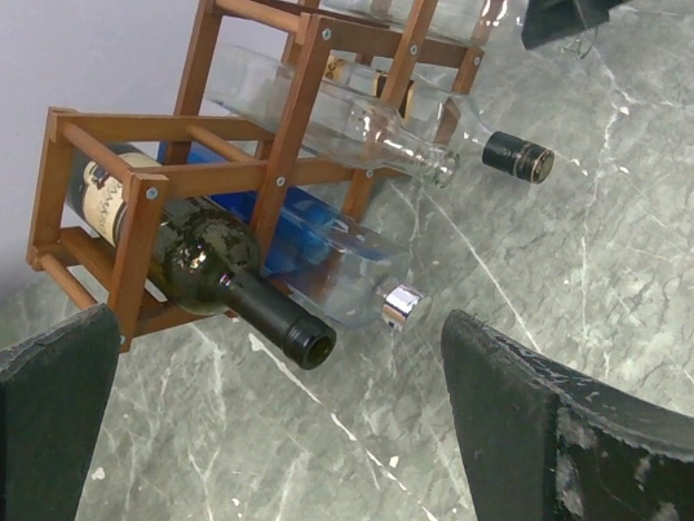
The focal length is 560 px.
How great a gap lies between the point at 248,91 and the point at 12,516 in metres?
0.428

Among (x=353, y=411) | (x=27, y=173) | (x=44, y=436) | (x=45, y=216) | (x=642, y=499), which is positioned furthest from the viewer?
(x=27, y=173)

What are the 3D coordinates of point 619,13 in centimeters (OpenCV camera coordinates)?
(29.9, -27.2, 63.1)

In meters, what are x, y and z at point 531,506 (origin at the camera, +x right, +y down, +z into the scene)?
(0.030, 0.040, 0.094)

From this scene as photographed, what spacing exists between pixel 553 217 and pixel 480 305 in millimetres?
108

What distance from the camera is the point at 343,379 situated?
471 mm

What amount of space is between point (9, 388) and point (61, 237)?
0.370 m

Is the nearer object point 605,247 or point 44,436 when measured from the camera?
point 44,436

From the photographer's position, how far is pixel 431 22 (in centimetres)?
43.9

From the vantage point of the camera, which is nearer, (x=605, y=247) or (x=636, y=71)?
(x=605, y=247)

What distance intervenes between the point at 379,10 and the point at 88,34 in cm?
29.6

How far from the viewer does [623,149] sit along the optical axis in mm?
532

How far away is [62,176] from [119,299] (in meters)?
0.126

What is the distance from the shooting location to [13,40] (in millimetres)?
499

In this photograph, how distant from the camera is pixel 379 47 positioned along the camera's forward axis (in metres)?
0.421

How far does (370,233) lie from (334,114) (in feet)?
0.317

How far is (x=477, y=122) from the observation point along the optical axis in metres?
0.471

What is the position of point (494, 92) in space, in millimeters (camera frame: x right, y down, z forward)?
(157, -181, 611)

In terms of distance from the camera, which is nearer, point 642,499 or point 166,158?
point 642,499

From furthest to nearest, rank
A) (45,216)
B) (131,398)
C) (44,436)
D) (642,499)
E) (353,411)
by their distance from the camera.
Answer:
(131,398), (353,411), (45,216), (44,436), (642,499)

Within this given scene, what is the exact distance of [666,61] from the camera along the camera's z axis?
0.578 metres

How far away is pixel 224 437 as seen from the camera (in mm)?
467

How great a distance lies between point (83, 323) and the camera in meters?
0.123
